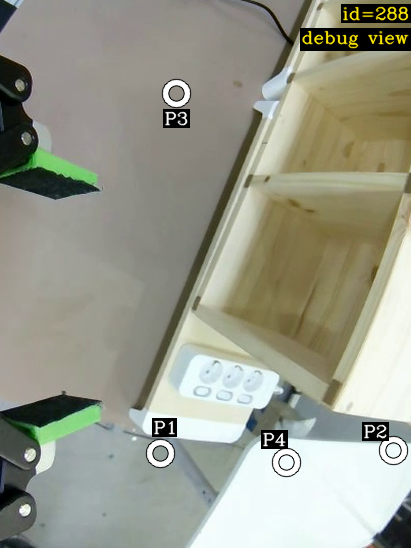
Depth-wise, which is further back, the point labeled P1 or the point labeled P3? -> point labeled P1
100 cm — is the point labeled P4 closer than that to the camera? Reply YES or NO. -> YES.
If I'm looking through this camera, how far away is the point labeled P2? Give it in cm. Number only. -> 107.2
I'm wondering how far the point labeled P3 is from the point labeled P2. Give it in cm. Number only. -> 125.9
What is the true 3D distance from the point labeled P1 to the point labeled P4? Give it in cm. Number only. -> 108.4
